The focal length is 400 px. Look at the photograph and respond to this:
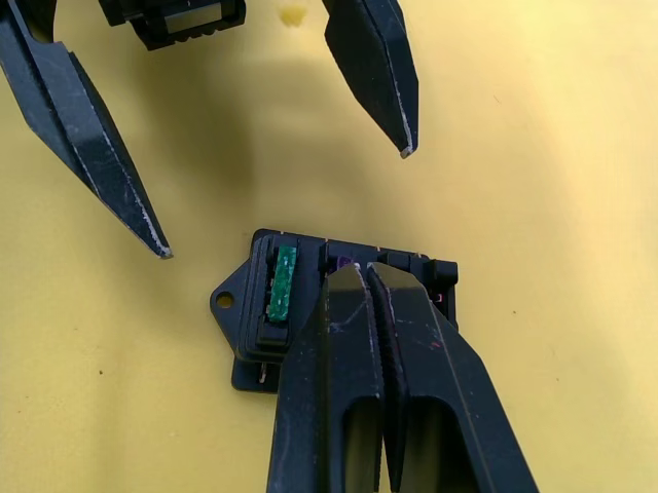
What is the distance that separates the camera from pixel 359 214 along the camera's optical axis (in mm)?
158

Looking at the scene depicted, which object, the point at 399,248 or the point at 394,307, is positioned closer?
the point at 394,307

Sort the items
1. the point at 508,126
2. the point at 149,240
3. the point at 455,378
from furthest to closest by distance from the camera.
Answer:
the point at 508,126
the point at 149,240
the point at 455,378

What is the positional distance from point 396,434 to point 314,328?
0.86 inches

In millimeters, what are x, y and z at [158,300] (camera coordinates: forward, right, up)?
(128, -55, -18)

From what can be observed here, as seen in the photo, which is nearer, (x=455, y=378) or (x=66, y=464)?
(x=455, y=378)

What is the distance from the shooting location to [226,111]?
0.153 meters

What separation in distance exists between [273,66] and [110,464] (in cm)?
14.7

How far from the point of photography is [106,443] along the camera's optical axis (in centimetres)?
11.3

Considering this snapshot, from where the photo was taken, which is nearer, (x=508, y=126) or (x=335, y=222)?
(x=335, y=222)

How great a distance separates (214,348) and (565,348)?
0.136 meters

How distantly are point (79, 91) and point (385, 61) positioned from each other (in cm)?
7.8

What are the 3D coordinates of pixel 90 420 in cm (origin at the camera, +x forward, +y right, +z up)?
(11.4, -6.8, -5.0)

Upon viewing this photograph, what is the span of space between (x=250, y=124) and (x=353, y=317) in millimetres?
109

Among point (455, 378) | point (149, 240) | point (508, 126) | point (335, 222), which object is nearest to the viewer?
point (455, 378)

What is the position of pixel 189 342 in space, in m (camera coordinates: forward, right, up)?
(0.127, -0.045, -0.031)

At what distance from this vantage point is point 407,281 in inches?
3.21

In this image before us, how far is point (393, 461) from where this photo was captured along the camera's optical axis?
0.209 ft

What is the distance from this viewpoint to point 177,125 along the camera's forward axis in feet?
0.476

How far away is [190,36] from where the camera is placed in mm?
137

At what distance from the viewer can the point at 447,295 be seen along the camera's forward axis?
139 mm

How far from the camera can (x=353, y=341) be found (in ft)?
0.215

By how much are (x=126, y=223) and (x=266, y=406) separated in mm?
70
